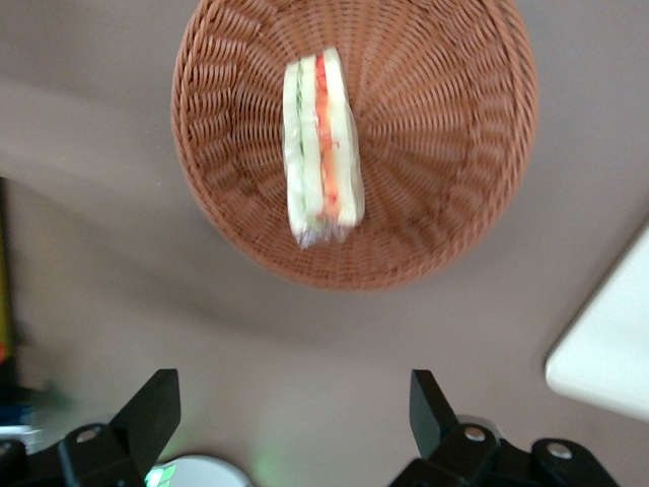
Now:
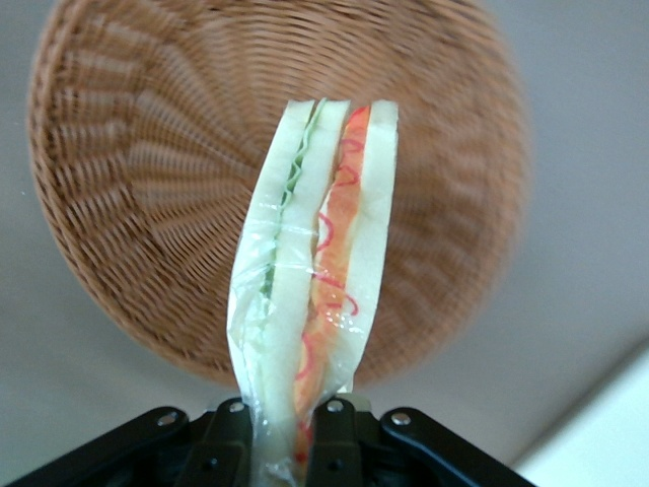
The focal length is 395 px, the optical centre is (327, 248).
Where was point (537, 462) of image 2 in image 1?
[590, 313]
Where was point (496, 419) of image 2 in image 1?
[549, 284]
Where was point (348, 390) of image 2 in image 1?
moved
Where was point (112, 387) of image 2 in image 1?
[245, 319]
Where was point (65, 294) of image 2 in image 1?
[200, 254]
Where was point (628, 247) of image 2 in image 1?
[634, 118]
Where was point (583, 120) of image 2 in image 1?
[578, 23]
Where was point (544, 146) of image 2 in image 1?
[549, 53]
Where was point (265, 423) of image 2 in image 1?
moved
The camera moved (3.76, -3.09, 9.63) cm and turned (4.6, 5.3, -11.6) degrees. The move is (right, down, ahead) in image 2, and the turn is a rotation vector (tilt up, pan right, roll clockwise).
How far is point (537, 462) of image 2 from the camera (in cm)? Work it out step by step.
Match in image 1: (590, 313)
Lens distortion: small
With the camera's turn undone = (590, 313) rotated by (-4.6, -5.3, 11.6) degrees = (525, 388)
Parallax in y = 388 − 462 = -74 px
Pixels from centre = 388 − 248 = 140 px
Depth = (focal length × move down − pixels from centre × move ahead) / parallax = (395 × (-3.09) − 140 × 9.63) / (-74) = (-1220.55 − 1348.2) / (-74) = -2568.75 / (-74) = 34.7 cm
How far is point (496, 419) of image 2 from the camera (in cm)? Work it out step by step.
Match in image 1: (549, 284)
Lens distortion: small
With the camera's turn undone = (549, 284) rotated by (-4.6, -5.3, 11.6) degrees = (492, 353)
Parallax in y = 353 − 419 = -66 px
Pixels from centre = 353 − 248 = 105 px
Depth = (focal length × move down − pixels from centre × move ahead) / parallax = (395 × (-3.09) − 105 × 9.63) / (-66) = (-1220.55 − 1011.15) / (-66) = -2231.7 / (-66) = 33.8 cm
